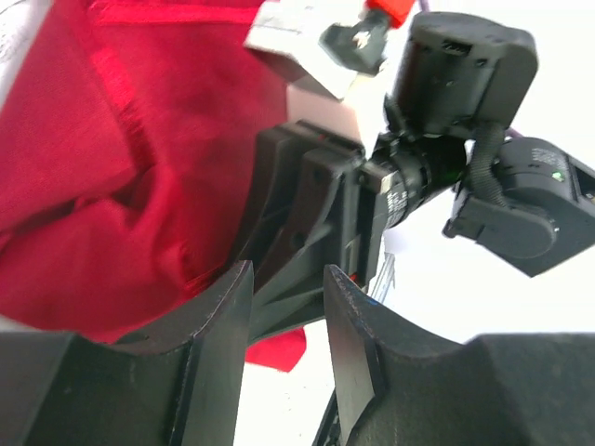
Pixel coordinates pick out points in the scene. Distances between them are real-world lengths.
[INFO] direct distance the spot at (493, 115)–the spot at (548, 192): 5.3 cm
[INFO] the spot at (309, 345) depth: 38.1 cm
[INFO] sensor-to-spot at (182, 288) distance: 18.6 cm
[INFO] which farther the spot at (203, 386) vs the spot at (548, 192): the spot at (548, 192)
[INFO] sensor-to-spot at (440, 160) distance: 22.5 cm
[INFO] depth at the spot at (92, 255): 14.3 cm
[INFO] measured depth of the spot at (493, 115): 20.8 cm
